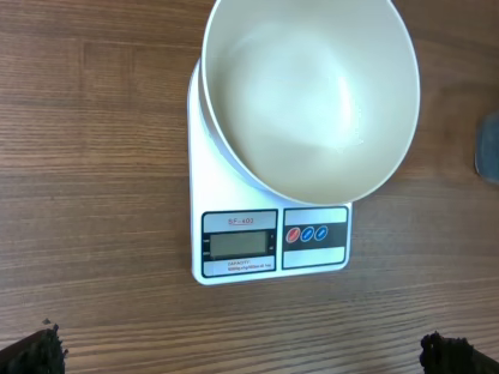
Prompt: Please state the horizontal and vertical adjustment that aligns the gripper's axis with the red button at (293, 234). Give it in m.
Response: You'd move 0.035m right and 0.094m down.

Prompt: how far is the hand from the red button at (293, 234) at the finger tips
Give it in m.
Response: Around 0.253m, I'd say.

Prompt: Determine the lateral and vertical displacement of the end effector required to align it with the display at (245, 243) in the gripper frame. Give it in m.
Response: The gripper should go 0.007m left and 0.094m down.

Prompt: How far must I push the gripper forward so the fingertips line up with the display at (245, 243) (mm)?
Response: That'd be 215mm.

